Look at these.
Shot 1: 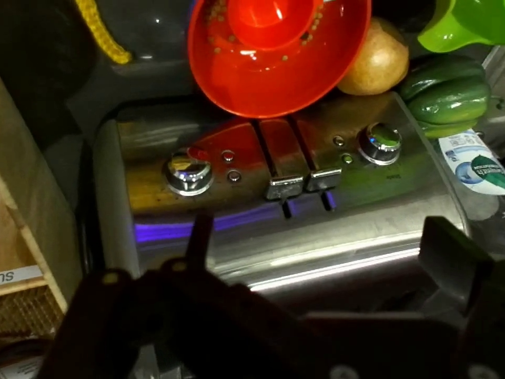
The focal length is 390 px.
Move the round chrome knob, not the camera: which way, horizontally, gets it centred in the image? left
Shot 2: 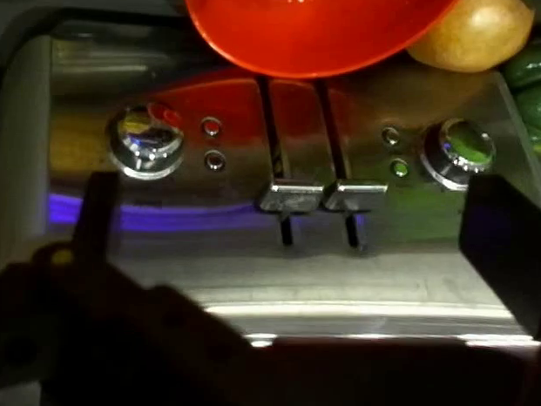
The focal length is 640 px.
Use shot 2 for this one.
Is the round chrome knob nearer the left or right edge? left
